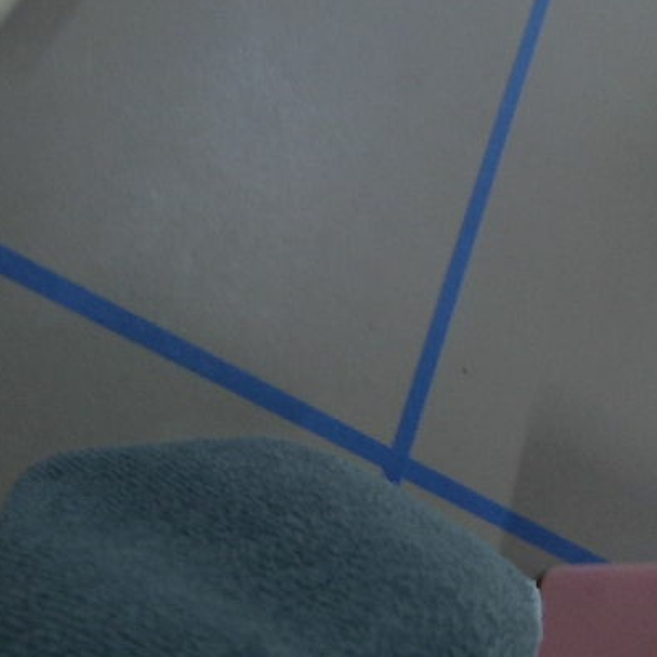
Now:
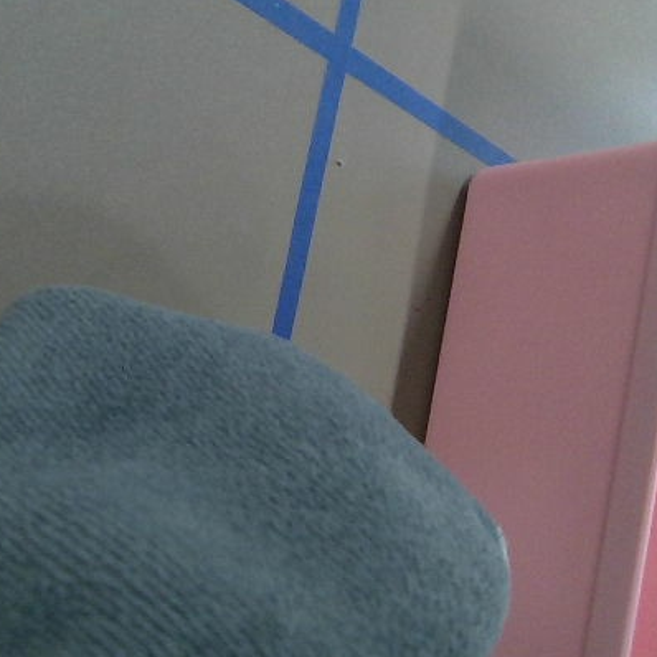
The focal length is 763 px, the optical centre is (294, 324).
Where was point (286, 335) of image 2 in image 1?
hidden
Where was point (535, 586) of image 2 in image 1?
out of view
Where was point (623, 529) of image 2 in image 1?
out of view
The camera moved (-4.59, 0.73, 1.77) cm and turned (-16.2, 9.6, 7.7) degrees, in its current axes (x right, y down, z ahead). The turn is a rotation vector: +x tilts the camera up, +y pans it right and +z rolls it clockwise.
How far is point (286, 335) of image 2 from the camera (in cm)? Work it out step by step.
In image 1: hidden, so can't triangulate
Depth ≈ 27.5 cm
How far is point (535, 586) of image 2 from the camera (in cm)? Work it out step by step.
In image 1: out of view, so can't triangulate
Depth ≈ 28.4 cm
